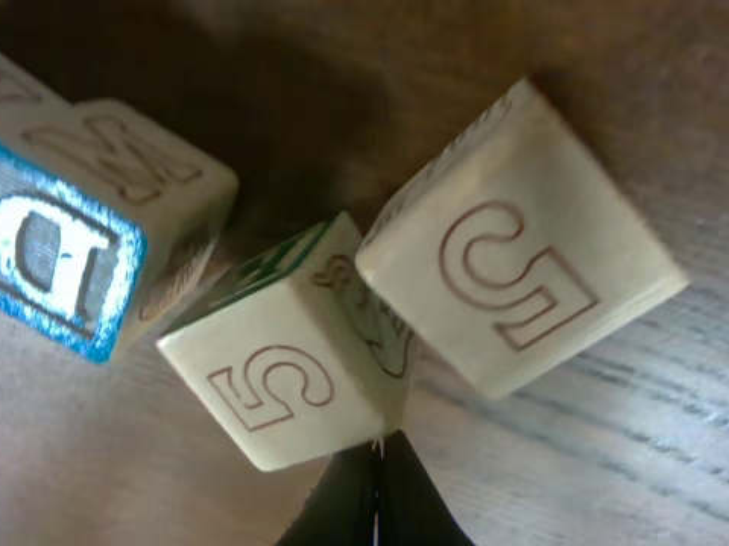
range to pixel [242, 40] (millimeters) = 84
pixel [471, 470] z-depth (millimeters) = 116
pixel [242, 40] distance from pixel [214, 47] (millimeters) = 5
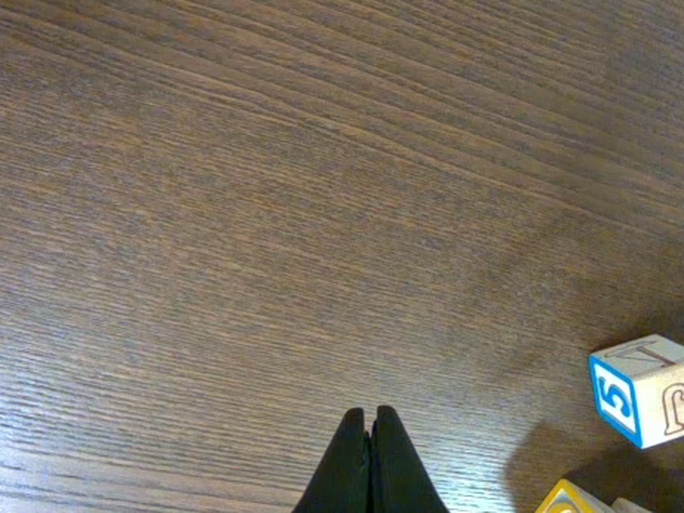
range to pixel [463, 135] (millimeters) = 182
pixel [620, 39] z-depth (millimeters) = 180
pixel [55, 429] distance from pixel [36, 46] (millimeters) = 139
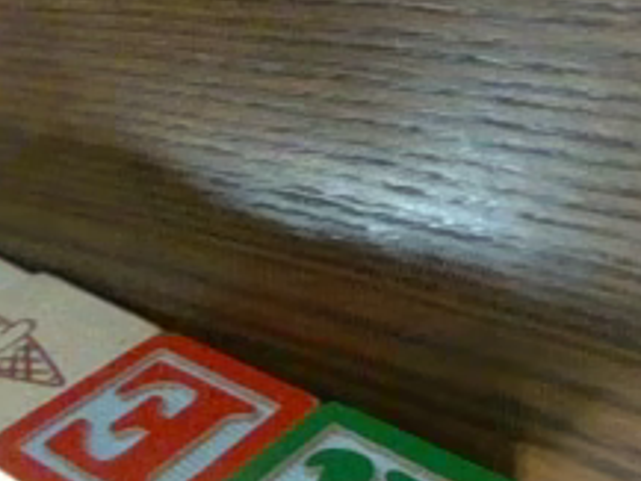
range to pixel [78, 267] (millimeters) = 151
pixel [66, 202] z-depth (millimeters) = 145
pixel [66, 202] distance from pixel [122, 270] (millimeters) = 13
